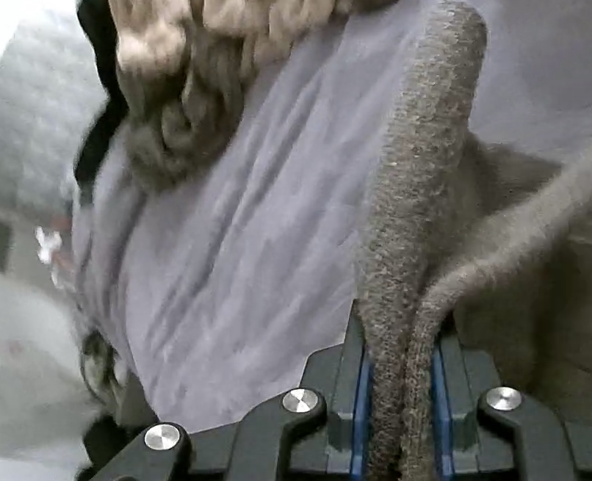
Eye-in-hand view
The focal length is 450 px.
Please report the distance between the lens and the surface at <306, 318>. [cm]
The surface at <306, 318> sits about 41.9 centimeters away.
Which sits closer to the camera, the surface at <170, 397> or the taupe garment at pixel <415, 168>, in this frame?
Looks like the taupe garment at pixel <415, 168>.
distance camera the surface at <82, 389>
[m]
The camera is 1.528 meters from the surface at <82, 389>.
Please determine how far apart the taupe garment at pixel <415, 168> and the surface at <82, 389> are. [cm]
Close to 176.4 centimeters.
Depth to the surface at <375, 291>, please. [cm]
10.0 centimeters from the camera.
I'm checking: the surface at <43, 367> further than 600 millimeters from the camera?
Yep.
